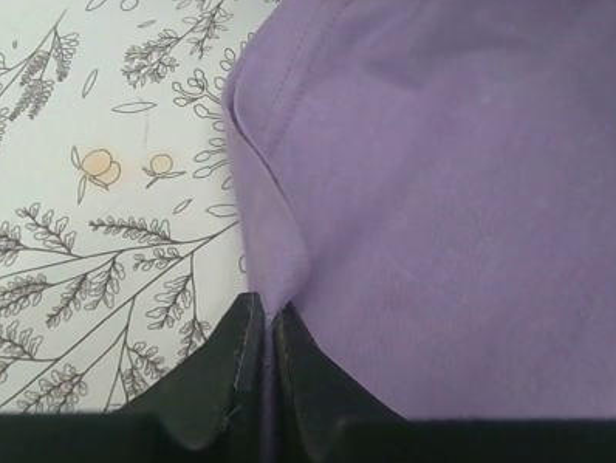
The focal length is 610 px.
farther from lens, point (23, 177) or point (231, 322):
point (23, 177)
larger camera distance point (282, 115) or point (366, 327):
point (282, 115)
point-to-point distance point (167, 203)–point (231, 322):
69 millimetres
